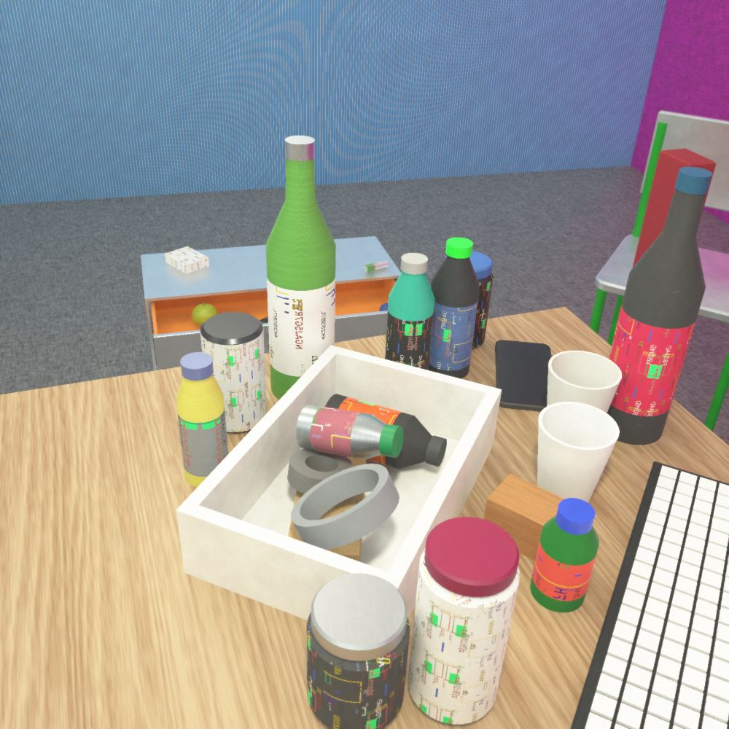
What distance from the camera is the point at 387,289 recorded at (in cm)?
222.2

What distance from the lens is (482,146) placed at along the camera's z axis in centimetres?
428.8

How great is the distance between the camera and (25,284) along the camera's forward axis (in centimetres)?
309.9

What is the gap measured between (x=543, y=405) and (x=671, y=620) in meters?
0.320

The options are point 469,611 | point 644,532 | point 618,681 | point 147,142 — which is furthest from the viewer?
point 147,142

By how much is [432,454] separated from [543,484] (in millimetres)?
114

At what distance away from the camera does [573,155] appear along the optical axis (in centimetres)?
446.5

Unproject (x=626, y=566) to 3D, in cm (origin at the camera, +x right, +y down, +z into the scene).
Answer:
(23.6, 18.2, 71.2)

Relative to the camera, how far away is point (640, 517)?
76.7 centimetres

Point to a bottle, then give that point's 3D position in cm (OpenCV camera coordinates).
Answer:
[454, 310], at (10.6, -6.3, 93.0)

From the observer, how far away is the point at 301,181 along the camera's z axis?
0.807 metres

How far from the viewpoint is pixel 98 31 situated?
3.499 meters

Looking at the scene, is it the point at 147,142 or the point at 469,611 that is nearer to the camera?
the point at 469,611

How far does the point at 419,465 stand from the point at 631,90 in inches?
161.77

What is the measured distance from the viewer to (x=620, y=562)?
735 millimetres

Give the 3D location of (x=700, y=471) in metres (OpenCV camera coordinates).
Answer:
(0.361, 0.115, 0.851)

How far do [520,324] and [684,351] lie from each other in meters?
0.305
